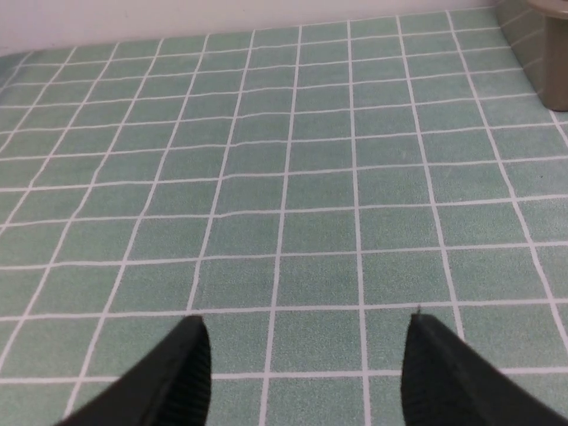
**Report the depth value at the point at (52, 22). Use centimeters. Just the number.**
54

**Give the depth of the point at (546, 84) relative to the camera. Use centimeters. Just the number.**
37

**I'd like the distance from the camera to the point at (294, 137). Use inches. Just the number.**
15

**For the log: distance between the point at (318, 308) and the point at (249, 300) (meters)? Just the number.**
0.04

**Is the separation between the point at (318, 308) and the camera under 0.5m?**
Yes

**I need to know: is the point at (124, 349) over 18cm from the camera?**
Yes

